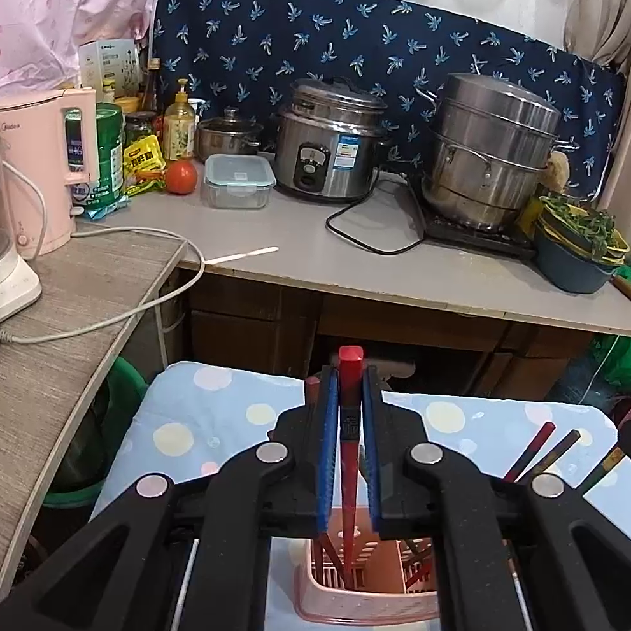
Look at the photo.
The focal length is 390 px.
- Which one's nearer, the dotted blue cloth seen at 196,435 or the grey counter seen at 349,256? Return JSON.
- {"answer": "dotted blue cloth"}
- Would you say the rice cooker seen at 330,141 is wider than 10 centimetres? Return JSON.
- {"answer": true}
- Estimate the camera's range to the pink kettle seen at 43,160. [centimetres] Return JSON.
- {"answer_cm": 42.5}
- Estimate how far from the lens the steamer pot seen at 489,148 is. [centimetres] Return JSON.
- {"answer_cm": 73.4}
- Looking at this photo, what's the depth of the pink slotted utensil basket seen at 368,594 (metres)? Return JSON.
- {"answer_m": 0.170}
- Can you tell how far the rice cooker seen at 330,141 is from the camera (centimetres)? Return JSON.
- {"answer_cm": 80.1}
